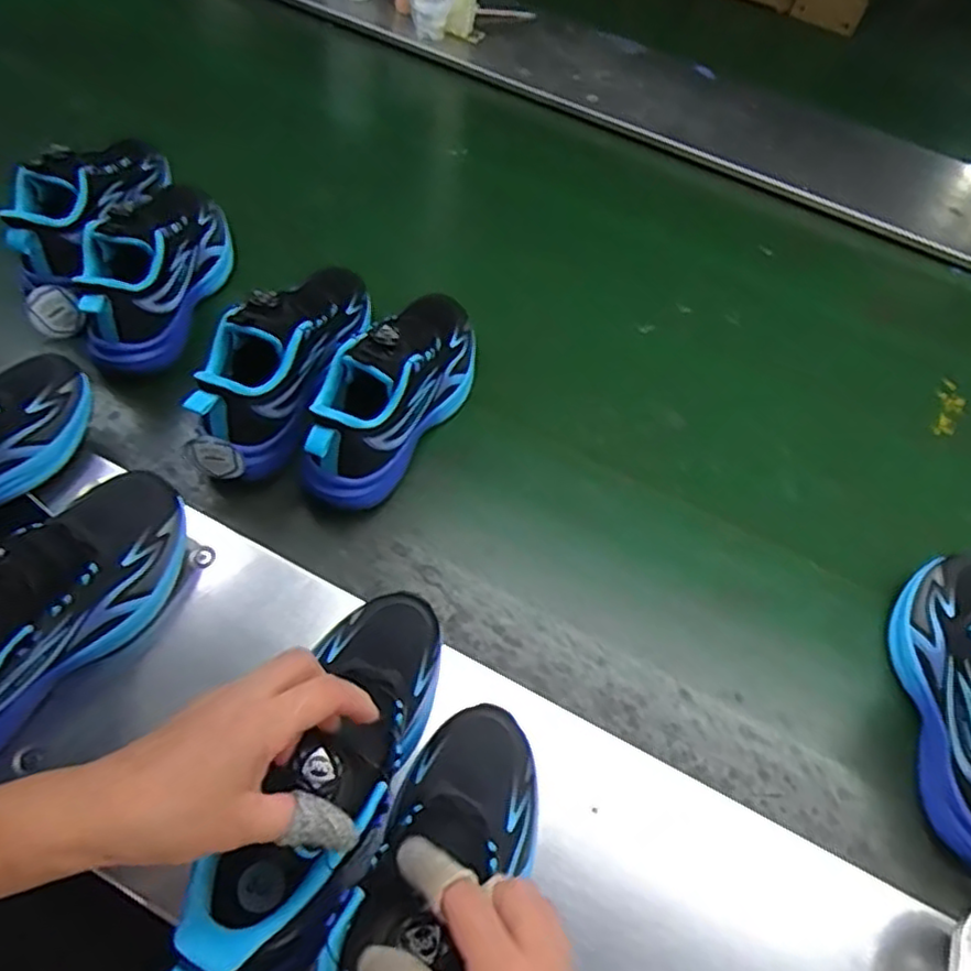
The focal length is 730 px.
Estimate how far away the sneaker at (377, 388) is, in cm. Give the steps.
Edges: (460, 304), (308, 493)
Real span across the view ≈ 21.2 cm
Apparent span = √((460 - 308)² + (493 - 304)²) = 243 px
Distance = focal length × real span / apparent span = 730 × 21.2 / 243 = 63.7 cm
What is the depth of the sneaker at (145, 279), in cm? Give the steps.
Edges: (159, 191), (158, 371)
Real span across the view ≈ 17.4 cm
Apparent span = √((159 - 158)² + (371 - 191)²) = 180 px
Distance = focal length × real span / apparent span = 730 × 17.4 / 180 = 70.6 cm
